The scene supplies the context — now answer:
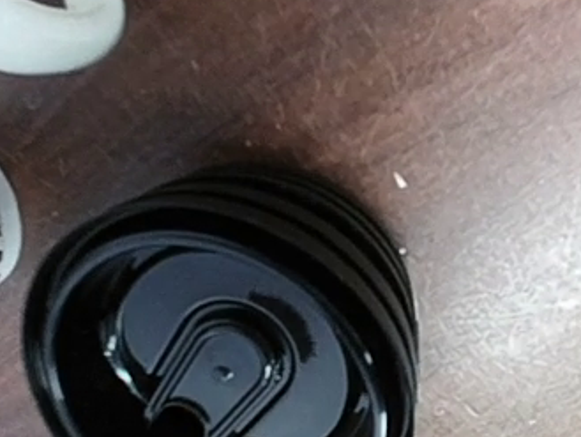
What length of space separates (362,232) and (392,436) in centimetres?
4.8

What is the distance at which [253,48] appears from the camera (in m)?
0.163

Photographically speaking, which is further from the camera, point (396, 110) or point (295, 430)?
point (396, 110)

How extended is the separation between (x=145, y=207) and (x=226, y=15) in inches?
2.88

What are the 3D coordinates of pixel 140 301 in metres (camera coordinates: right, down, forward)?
(-0.036, 0.020, 0.138)

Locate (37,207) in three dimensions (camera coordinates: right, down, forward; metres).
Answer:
(-0.089, -0.002, 0.197)

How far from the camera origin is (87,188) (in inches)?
7.49

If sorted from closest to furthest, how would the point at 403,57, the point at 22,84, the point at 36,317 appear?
the point at 36,317 < the point at 403,57 < the point at 22,84

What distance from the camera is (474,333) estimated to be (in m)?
0.179

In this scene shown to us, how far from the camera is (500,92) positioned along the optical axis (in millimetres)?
153

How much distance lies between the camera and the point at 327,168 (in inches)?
6.72

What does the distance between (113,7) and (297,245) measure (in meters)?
0.083

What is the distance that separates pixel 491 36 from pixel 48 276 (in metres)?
0.126

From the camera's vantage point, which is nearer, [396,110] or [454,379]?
[396,110]

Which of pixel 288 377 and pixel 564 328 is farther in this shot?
pixel 564 328

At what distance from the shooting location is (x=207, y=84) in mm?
169

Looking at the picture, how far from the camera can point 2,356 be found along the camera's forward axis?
228 millimetres

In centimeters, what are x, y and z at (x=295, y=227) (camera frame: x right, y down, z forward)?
(0.1, 0.2, 11.3)

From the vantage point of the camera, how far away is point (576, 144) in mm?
153

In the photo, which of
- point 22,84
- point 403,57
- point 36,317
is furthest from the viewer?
point 22,84

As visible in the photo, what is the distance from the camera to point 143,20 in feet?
0.547

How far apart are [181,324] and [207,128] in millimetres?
63

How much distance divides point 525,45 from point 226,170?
0.087m
